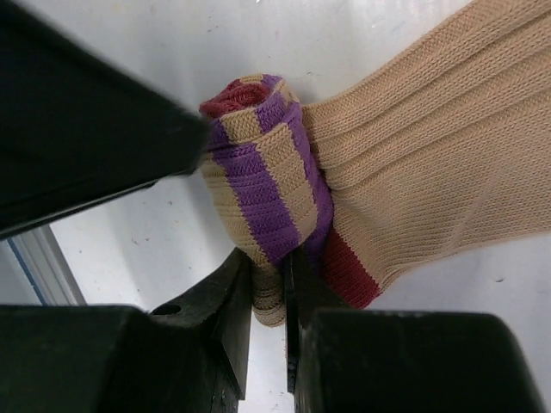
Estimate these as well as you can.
delta depth pixel (x=388, y=200) vs pixel (x=97, y=182)? (Unit: m) Digits only. -> 0.053
Say whether pixel (x=17, y=224) sits closer to the lens than pixel (x=21, y=266) does. True or false? -> true
i need the depth for pixel (x=306, y=229)
(Unit: m) Digits only. -> 0.117
Relative to the camera, is pixel (x=275, y=161) nearer than pixel (x=90, y=76)? True or false? -> false
